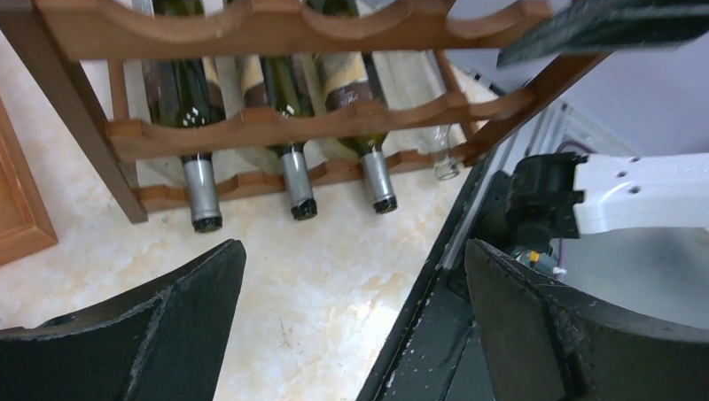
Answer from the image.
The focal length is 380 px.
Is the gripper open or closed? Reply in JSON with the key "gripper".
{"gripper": "open"}
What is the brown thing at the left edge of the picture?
It is part of a flat wooden object with a raised rim, like a tray or frame.
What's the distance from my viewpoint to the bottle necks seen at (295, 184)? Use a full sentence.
The bottle necks seen at (295, 184) has a depth from the camera of 405 mm.
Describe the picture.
A robot's wrist camera looks past two dark gripper fingers at a wooden rack holding bottles on a pale speckled surface, with robot hardware at the right.
